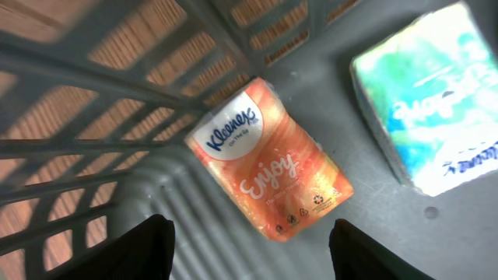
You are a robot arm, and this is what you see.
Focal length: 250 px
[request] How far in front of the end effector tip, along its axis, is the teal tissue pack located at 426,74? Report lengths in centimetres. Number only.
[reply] 3.8
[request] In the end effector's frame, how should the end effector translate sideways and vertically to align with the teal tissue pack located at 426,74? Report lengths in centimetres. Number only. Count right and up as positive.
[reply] [+7.6, +5.1]
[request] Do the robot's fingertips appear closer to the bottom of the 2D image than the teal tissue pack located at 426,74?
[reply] yes
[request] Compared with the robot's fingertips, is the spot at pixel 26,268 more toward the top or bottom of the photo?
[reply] bottom
